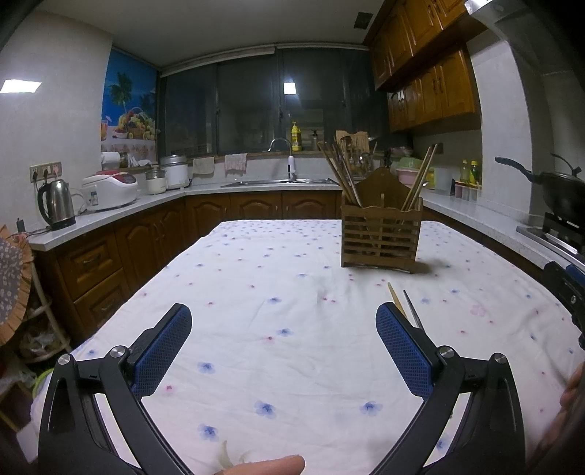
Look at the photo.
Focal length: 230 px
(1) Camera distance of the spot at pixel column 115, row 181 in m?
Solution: 0.90 m
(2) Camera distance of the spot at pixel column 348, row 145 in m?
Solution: 1.61 m
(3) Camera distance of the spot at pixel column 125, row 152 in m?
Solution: 1.55 m
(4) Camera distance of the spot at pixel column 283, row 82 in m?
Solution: 1.81 m
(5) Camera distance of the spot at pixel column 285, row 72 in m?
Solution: 1.77 m
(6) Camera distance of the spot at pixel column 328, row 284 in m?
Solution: 0.35 m
